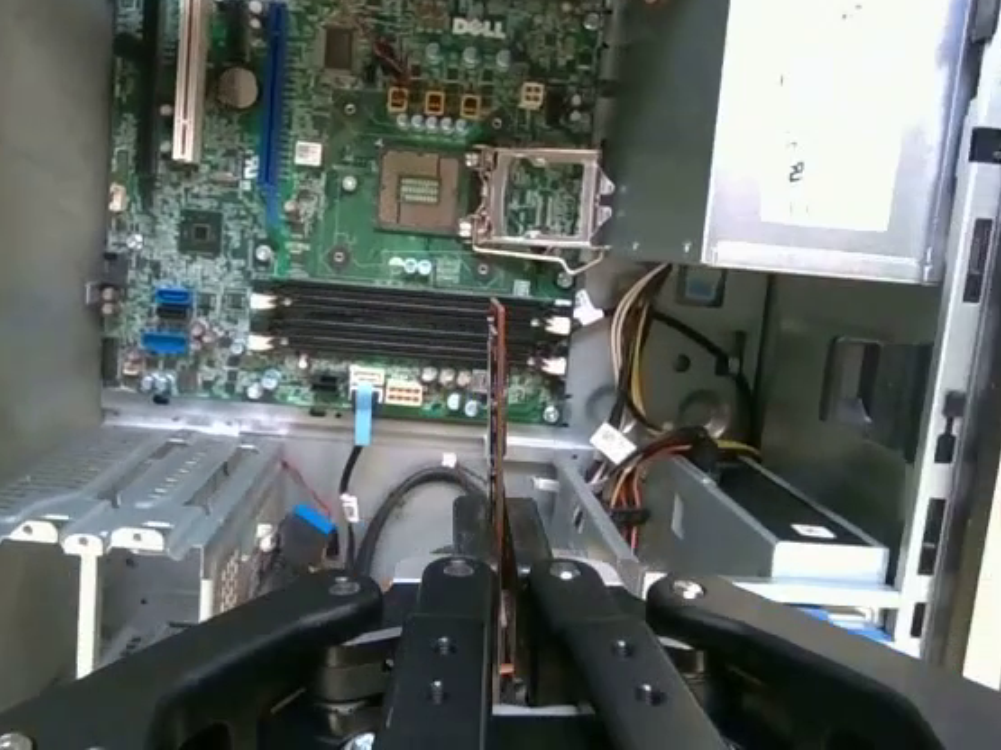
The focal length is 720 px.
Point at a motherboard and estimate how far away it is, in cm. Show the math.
Position in the image: (354, 137)
Endpoints: (112, 154), (608, 184)
Span in pixels = sqrt((608 - 112)^2 + (184 - 154)^2) = 497 px
True span ≈ 25.1 cm
Distance = focal length * true span / span in pixels = 720 * 25.1 / 497 = 36.4 cm
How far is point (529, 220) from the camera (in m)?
0.371
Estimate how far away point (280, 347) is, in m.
0.372
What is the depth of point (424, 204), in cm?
36.7
